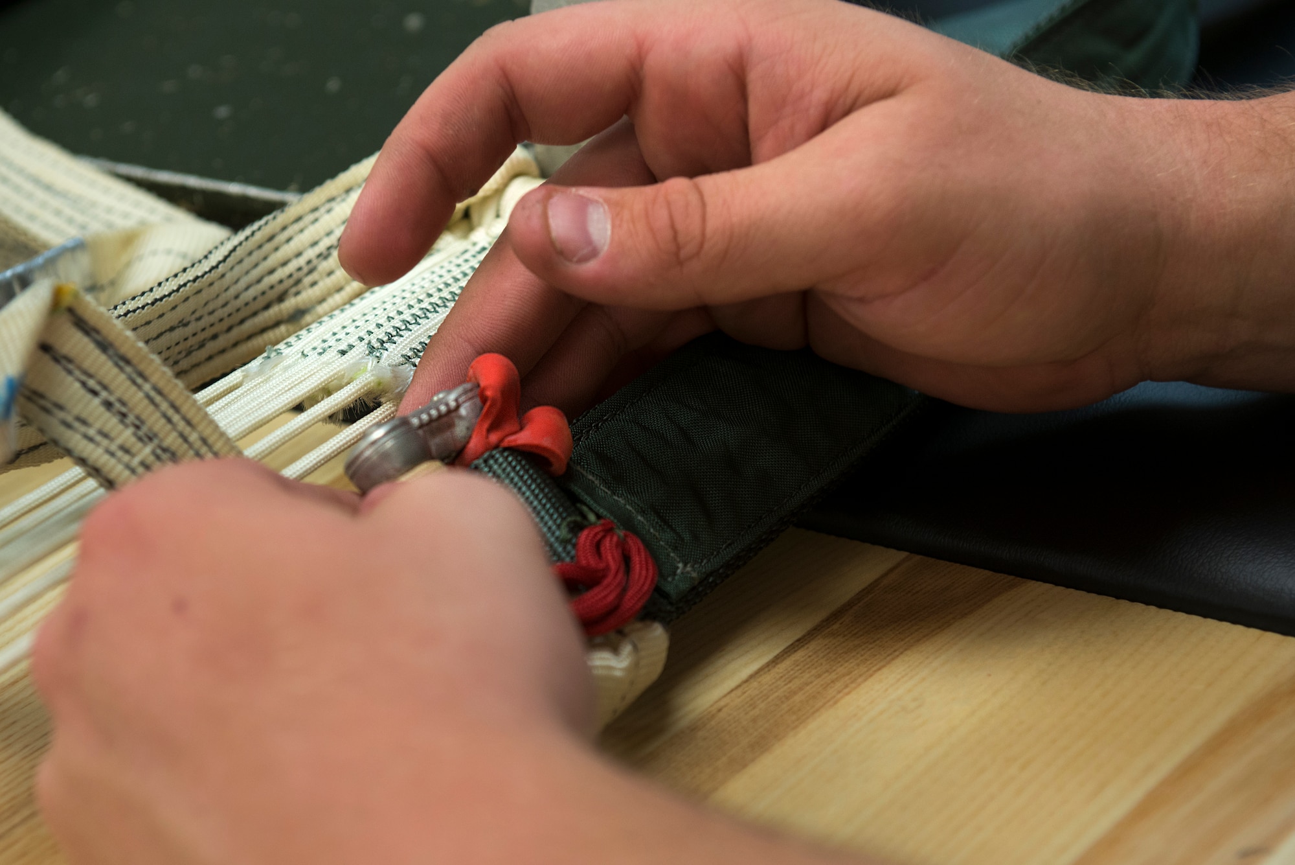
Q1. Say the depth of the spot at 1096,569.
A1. 28.4 centimeters, roughly.

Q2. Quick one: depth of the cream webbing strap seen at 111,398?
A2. I'd estimate 25.5 centimeters.

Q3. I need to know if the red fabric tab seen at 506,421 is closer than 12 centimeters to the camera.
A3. No

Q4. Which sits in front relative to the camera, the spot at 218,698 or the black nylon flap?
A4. The spot at 218,698 is nearer.

